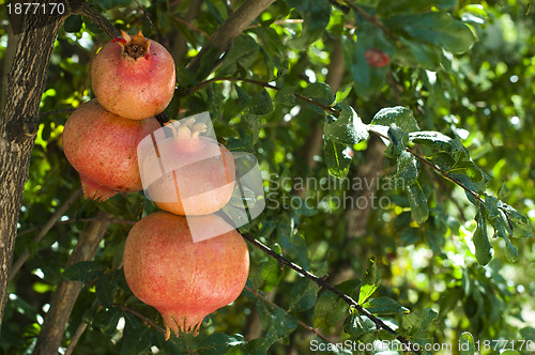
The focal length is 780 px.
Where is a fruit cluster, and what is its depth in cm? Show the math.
Position in the image: (170, 186)
Endpoints: (108, 43), (207, 314)
Size in pixels = sqrt((207 - 108)^2 + (314 - 43)^2) = 289 px
Real size: about 22.5 cm
Depth = focal length * real size / size in pixels = 780 * 22.5 / 289 = 60.7 cm
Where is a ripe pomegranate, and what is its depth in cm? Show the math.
Position in the image: (185, 267)
Endpoints: (124, 251), (245, 281)
Size in pixels = sqrt((245 - 124)^2 + (281 - 251)^2) = 125 px
Real size: about 9.6 cm
Depth = focal length * real size / size in pixels = 780 * 9.6 / 125 = 59.9 cm
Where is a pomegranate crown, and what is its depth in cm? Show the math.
Position in the image: (186, 132)
Endpoints: (165, 125), (205, 132)
Size in pixels = sqrt((205 - 165)^2 + (132 - 125)^2) = 41 px
Real size: about 3.2 cm
Depth = focal length * real size / size in pixels = 780 * 3.2 / 41 = 60.9 cm
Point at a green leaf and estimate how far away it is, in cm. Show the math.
Position in the image: (434, 30)
Endpoints: (385, 19), (475, 40)
Size in pixels = sqrt((475 - 385)^2 + (40 - 19)^2) = 92 px
Real size: about 5.9 cm
Depth = focal length * real size / size in pixels = 780 * 5.9 / 92 = 50.0 cm
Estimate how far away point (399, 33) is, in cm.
49.5
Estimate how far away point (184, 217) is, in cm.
61.9
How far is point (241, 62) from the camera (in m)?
0.81
